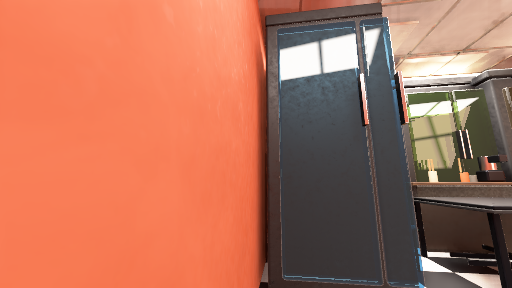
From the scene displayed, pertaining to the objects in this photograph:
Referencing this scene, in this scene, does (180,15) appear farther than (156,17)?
Yes

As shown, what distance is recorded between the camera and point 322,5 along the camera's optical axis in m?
2.514

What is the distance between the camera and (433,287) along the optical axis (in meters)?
1.874

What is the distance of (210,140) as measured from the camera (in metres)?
0.771

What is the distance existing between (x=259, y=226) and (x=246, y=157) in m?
0.927

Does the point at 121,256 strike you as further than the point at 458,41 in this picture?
No

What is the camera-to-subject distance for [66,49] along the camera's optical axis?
266 mm

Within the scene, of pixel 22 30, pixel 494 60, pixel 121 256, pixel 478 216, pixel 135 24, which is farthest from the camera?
pixel 494 60

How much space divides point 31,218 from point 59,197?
32 mm

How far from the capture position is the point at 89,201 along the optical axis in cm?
29.2

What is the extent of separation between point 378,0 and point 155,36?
290.4cm

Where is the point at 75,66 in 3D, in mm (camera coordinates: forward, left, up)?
(277, 241, 104)

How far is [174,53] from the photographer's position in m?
0.532

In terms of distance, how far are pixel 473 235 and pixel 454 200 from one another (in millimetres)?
1174

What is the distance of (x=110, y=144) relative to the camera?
329 millimetres

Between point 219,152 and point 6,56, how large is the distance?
0.682 m

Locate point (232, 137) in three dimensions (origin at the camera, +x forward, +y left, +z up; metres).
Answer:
(1.094, 0.124, 0.034)

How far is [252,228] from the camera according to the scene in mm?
1636

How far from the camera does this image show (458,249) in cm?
279.6

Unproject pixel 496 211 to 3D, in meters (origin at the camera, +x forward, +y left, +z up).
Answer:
(1.693, -1.963, -0.551)

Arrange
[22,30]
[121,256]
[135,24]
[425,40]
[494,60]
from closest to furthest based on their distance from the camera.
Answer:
[22,30], [121,256], [135,24], [425,40], [494,60]

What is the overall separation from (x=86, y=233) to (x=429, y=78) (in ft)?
15.840
